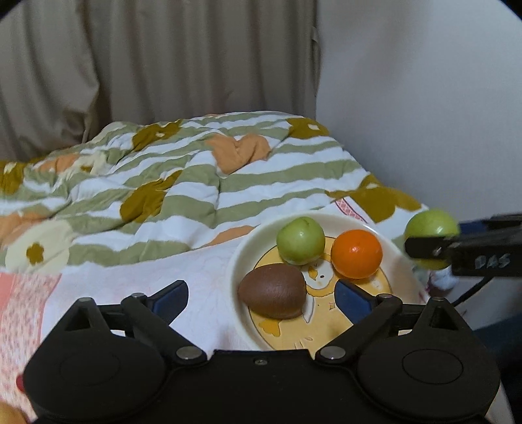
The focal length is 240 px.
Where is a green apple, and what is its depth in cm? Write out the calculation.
Pixel: (300, 241)
Endpoints: (277, 246), (325, 236)
Size in the image = √((325 − 277)² + (246 − 236)²) = 49 px
Actual size ≈ 5.3 cm
Distance = focal length × actual size / size in the image = 240 × 5.3 / 49 = 26.0 cm
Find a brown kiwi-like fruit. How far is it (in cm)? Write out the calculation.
Pixel: (272, 291)
Endpoints: (236, 291), (306, 291)
Size in the image = 306 − 236 = 70 px
Actual size ≈ 6.5 cm
Distance = focal length × actual size / size in the image = 240 × 6.5 / 70 = 22.3 cm
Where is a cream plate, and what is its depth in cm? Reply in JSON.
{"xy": [239, 257], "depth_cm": 24.7}
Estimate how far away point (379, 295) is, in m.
0.101
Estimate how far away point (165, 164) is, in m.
0.744
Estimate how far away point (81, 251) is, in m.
0.501
